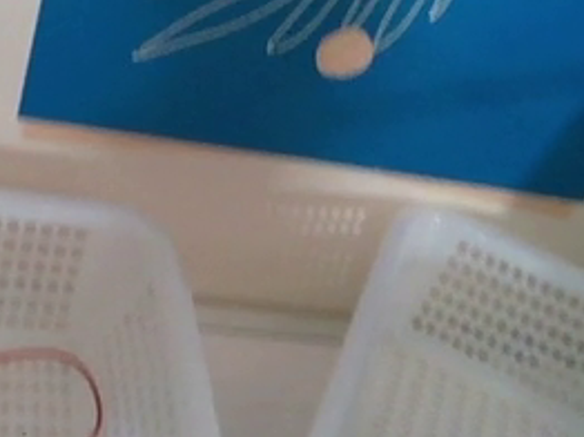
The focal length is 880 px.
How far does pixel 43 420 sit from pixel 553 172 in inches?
15.34

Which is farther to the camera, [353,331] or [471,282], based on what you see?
[471,282]

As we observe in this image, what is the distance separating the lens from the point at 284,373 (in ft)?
2.070

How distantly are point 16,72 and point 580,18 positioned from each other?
0.347m

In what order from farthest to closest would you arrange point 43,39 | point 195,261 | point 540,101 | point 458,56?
point 195,261 → point 540,101 → point 458,56 → point 43,39

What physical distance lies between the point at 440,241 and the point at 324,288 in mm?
99

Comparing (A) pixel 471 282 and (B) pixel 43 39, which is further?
(A) pixel 471 282

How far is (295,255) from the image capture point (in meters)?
0.667

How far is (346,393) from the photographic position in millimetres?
501

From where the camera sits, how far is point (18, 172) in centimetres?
55.9

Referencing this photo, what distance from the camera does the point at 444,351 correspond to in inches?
27.18

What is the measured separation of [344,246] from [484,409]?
150mm

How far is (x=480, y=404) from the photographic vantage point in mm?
672

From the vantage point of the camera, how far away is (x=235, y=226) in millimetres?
634

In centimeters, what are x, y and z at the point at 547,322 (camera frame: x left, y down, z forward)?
(-17.8, 7.1, 67.1)

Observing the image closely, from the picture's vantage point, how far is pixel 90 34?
0.497 metres

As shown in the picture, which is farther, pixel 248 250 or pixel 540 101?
pixel 248 250

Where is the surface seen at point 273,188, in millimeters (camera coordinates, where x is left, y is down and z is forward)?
(14, -21, 615)

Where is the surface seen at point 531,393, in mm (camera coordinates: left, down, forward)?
(-171, 125, 691)

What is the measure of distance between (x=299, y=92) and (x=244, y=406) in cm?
21.1

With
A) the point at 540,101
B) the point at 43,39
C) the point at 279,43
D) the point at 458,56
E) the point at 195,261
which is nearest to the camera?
the point at 43,39

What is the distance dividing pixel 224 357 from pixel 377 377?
0.367ft

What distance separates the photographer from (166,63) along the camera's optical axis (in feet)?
1.718
